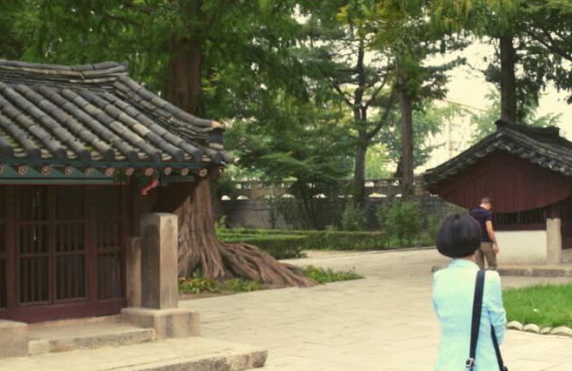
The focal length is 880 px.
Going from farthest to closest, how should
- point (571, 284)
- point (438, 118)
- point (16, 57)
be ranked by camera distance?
point (438, 118) → point (16, 57) → point (571, 284)

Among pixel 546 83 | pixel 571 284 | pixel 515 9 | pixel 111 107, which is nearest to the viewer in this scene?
pixel 111 107

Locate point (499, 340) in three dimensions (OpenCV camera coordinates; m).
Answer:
(1.06, 0.77, 4.33)

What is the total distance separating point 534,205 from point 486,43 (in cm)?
1190

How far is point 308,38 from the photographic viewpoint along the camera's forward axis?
3494cm

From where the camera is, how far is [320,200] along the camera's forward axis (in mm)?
37537

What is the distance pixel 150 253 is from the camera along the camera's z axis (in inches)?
429

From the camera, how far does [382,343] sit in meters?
11.1

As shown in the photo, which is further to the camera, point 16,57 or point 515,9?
point 16,57

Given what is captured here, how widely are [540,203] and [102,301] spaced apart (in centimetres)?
1151

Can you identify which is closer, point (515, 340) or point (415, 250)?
point (515, 340)

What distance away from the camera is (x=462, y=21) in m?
17.9

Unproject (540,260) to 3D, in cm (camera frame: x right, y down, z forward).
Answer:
(569, 168, 1952)

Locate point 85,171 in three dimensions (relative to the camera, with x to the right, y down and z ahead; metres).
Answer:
(-2.18, -0.16, 9.72)

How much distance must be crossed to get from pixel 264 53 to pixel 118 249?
9.74 meters

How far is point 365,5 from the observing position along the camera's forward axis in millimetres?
15955

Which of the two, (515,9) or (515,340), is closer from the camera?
(515,340)

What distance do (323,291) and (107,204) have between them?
24.8 ft

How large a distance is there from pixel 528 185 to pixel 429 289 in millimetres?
4126

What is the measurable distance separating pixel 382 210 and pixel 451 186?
45.3 feet

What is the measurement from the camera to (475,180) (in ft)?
67.6

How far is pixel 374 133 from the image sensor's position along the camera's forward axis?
1437 inches

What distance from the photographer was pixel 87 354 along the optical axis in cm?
941
